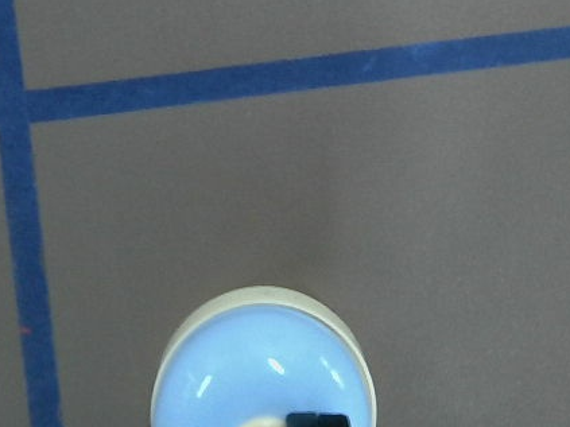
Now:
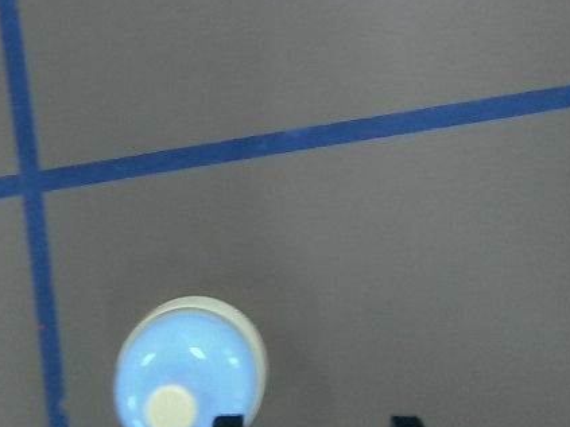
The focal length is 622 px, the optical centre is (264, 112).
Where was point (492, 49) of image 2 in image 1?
out of view
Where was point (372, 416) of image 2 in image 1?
out of view
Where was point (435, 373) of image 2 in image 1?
out of view
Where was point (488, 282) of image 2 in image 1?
out of view
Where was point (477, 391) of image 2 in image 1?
out of view
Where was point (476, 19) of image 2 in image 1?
out of view
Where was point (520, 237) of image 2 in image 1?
out of view
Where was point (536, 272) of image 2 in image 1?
out of view
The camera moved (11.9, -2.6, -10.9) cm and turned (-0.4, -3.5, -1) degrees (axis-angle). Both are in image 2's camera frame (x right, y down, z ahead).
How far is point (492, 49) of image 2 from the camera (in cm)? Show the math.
Same point in image 1: out of view, so can't triangulate
Estimated depth ≈ 29.6 cm
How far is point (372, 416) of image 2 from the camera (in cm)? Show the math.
Same point in image 1: out of view, so can't triangulate
Estimated depth ≈ 29.7 cm
